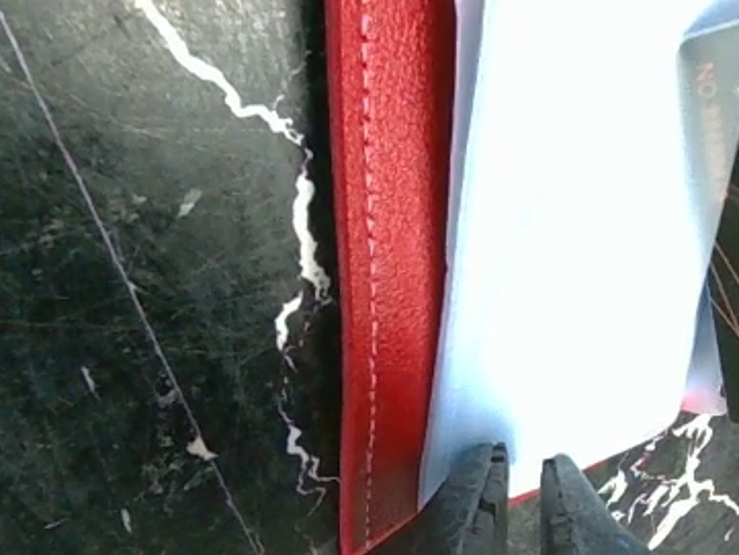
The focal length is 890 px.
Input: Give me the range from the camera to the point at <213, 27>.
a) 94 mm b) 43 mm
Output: a
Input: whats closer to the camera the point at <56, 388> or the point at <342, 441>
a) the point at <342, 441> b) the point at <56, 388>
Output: b
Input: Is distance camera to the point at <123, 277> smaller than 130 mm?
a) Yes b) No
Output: a
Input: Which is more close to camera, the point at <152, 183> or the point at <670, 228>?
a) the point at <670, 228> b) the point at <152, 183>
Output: b
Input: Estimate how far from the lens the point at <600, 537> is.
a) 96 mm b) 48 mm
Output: a
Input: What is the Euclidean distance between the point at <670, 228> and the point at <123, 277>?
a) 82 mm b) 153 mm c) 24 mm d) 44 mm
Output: a
